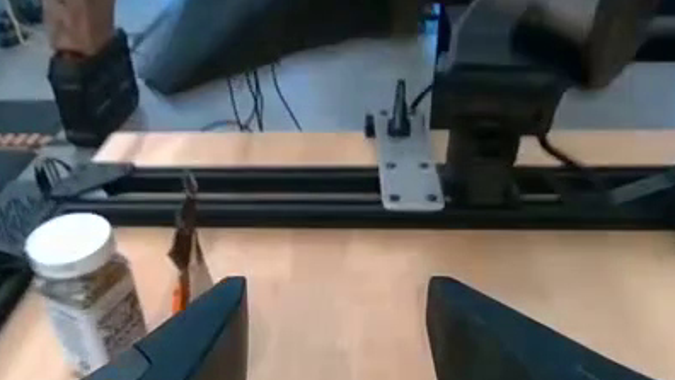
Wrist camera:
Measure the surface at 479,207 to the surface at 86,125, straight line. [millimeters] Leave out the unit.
2149
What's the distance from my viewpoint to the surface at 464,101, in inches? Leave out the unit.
17
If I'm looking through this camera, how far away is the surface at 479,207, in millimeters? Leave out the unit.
468
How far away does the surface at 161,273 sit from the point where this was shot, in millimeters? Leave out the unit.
420
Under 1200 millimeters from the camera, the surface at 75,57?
No.
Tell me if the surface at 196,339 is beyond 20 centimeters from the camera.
No.
